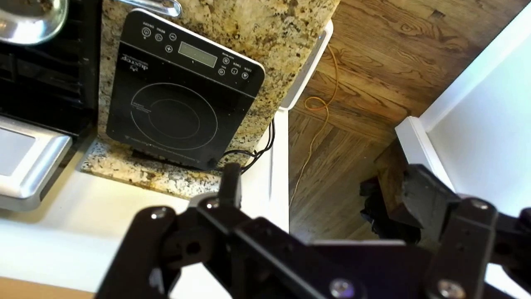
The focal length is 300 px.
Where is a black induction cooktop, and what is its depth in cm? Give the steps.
Position in the image: (187, 85)
Opposite edges: (116, 69), (239, 124)
Size in pixels = √((239 − 116)² + (124 − 69)²) = 135 px
Physical size ≈ 28.6 cm
Distance from the camera = focal length × physical size / size in pixels = 300 × 28.6 / 135 = 63.6 cm
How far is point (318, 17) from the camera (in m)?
0.61
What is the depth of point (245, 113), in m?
0.70
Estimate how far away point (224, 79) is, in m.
0.65
